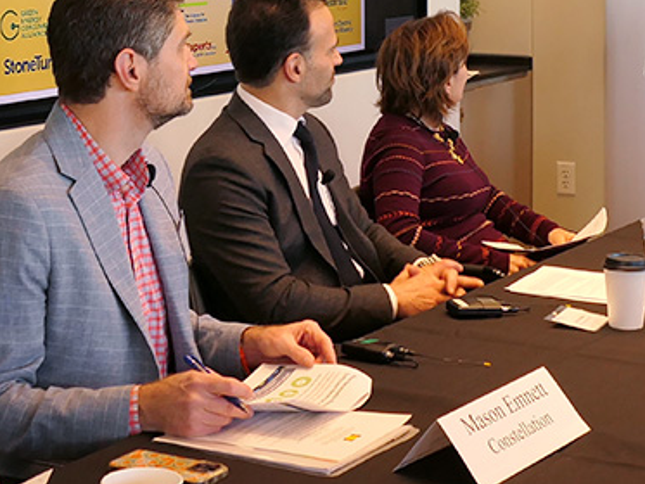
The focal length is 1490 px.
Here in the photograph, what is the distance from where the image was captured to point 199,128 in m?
3.97

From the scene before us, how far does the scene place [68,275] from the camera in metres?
2.19

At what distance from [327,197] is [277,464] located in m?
1.49

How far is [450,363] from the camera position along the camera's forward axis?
232 centimetres

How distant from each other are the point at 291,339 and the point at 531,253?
4.27 ft

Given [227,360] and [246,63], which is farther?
[246,63]

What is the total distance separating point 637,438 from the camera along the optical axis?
1.97 meters

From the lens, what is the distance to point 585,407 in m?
2.10

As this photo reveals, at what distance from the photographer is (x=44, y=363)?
87.5 inches

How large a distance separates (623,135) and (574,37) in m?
0.52

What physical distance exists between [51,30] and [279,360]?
0.64 meters

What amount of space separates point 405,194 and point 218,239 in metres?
0.78

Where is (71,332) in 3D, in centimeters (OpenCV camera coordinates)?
(-37, 14, 220)

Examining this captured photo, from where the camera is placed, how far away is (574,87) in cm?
657

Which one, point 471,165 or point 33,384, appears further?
point 471,165

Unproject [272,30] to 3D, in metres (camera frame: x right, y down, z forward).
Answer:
(-0.10, -0.44, 3.10)

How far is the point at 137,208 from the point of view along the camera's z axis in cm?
238

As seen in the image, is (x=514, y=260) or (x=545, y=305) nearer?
(x=545, y=305)

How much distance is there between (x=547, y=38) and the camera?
661 centimetres

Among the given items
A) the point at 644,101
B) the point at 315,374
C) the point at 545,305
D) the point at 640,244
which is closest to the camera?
the point at 315,374

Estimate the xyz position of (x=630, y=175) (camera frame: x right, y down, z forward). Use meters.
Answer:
(1.38, -0.30, 6.86)

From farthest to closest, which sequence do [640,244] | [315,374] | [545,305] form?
1. [640,244]
2. [545,305]
3. [315,374]

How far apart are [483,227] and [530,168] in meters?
3.10
